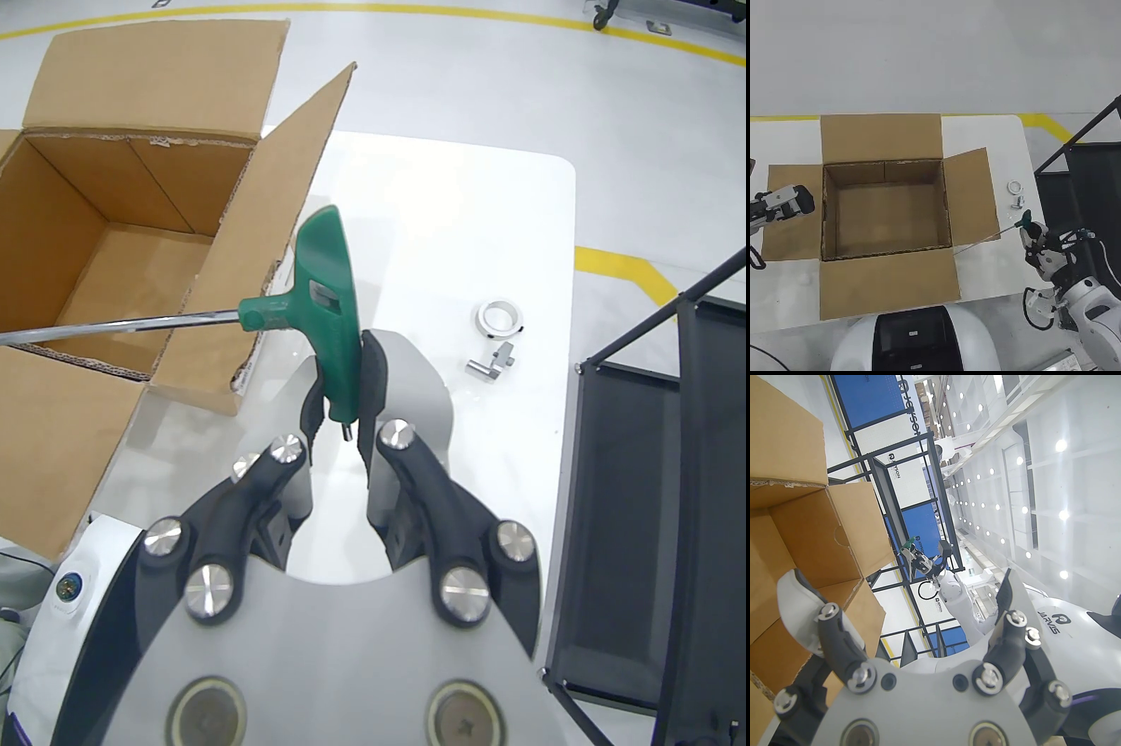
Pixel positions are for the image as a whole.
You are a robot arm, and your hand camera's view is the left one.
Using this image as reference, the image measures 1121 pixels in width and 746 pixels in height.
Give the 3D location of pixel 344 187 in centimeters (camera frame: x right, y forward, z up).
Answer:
(-4.2, 45.8, 26.3)

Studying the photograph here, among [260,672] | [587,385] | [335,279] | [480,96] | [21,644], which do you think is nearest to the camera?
[260,672]

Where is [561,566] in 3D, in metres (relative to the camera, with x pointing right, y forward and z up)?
(0.468, 0.854, -0.483)

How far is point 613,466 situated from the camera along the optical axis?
34.93 inches

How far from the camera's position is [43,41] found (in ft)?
5.450

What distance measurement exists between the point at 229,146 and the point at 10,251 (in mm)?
294

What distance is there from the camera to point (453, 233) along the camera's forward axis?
432mm

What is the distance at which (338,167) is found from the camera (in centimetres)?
46.8

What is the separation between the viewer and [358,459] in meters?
0.363

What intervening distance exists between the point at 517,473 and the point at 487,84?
5.579 ft

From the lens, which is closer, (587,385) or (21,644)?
(21,644)

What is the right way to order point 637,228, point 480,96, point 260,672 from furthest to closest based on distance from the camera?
point 480,96 → point 637,228 → point 260,672

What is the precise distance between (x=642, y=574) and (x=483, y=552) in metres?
1.059

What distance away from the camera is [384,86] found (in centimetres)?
136.1

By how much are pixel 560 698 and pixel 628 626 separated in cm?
23.8

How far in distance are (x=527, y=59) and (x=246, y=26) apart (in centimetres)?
176.3

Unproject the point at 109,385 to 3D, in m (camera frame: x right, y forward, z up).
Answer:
(-0.183, 0.217, -0.009)

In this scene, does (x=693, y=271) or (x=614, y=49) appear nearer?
(x=693, y=271)

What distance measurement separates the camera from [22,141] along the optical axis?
0.306m

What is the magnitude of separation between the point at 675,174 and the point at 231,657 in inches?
70.89

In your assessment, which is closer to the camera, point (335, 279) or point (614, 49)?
point (335, 279)

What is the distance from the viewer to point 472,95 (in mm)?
1328

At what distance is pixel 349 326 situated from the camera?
108 millimetres
